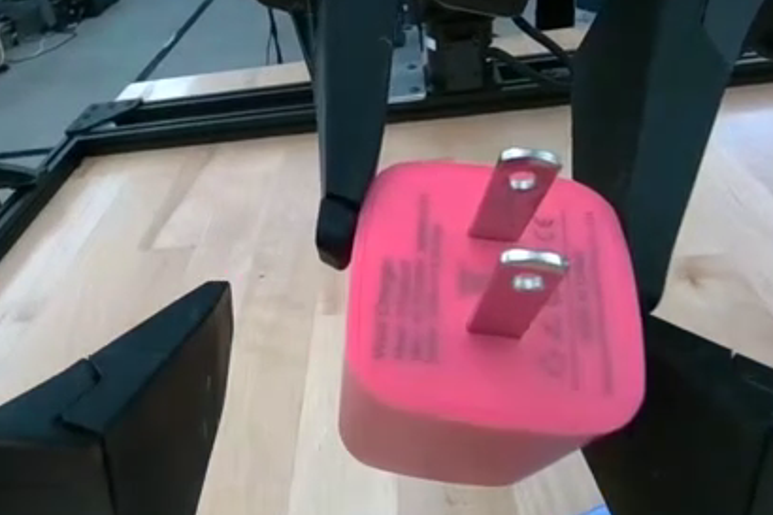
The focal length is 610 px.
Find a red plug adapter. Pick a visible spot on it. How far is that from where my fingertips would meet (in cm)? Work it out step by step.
Where the fingertips would meet: pixel (380, 299), depth ≈ 11.0 cm
Red plug adapter: pixel (496, 357), depth ≈ 6.7 cm
Forward = object depth - fingertip depth = 6.7 - 11.0 = -4.3 cm
Right of the fingertips ≈ 0.9 cm
Down from the fingertips ≈ -0.1 cm
Straight-line distance = sqrt(forward^2 + right^2 + down^2) = sqrt((-4.3)^2 + 0.9^2 + (-0.1)^2) = 4.4 cm
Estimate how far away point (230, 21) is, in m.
3.731
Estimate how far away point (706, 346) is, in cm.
7.6
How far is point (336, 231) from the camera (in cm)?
8.3
